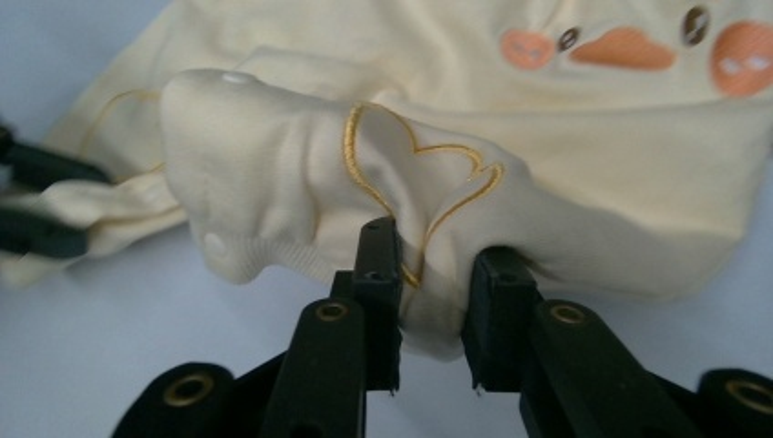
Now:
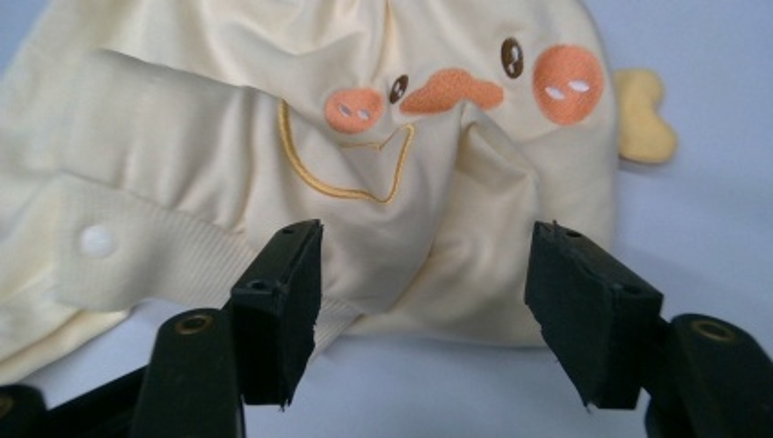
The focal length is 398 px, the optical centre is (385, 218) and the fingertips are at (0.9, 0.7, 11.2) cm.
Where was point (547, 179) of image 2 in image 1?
[692, 146]
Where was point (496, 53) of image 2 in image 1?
[679, 19]
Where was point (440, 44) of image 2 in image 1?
[621, 2]
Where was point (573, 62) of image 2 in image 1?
[757, 40]
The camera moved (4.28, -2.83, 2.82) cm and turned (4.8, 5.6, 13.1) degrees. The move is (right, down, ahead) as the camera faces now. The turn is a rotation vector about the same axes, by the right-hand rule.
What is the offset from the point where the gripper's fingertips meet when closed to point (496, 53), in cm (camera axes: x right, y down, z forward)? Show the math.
Same point in image 1: (679, 19)
Lens distortion: small
With the camera's turn undone = (679, 19) rotated by (-4.8, -5.6, -13.1) degrees = (570, 18)
Parallax in x = 570 - 496 = 74 px
Pixels from centre = 570 - 385 = 185 px
Depth = (focal length × move right - pixels from centre × move ahead) / parallax = (398 × 4.28 - 185 × 2.82) / 74 = (1703.44 - 521.7) / 74 = 1181.74 / 74 = 16.0 cm
Right of the camera = (x - centre x) × depth / focal length = (496 - 385) × 16.0 / 398 = 4.5 cm
Down from the camera = (y - centre y) × depth / focal length = (53 - 218) × 16.0 / 398 = -6.6 cm
From the fingertips = (right, down, depth) - fingertips = (4.5, -6.6, 16.0) - (0.9, 0.7, 11.2) = (3.6, -7.3, 4.8) cm
Between the fingers? no
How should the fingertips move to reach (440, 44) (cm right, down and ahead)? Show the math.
Same point in image 1: (621, 2)
Lens distortion: small
With the camera's turn undone = (621, 2) rotated by (-4.8, -5.6, -13.1) degrees = (517, 13)
Parallax in x = 517 - 440 = 77 px
Pixels from centre = 517 - 385 = 132 px
Depth = (focal length × move right - pixels from centre × move ahead) / parallax = (398 × 4.28 - 132 × 2.82) / 77 = (1703.44 - 372.24) / 77 = 1331.2 / 77 = 17.3 cm
Right of the camera = (x - centre x) × depth / focal length = (440 - 385) × 17.3 / 398 = 2.4 cm
Down from the camera = (y - centre y) × depth / focal length = (44 - 218) × 17.3 / 398 = -7.6 cm
From the fingertips = (right, down, depth) - fingertips = (2.4, -7.6, 17.3) - (0.9, 0.7, 11.2) = (1.5, -8.3, 6.1) cm
Between the fingers? no
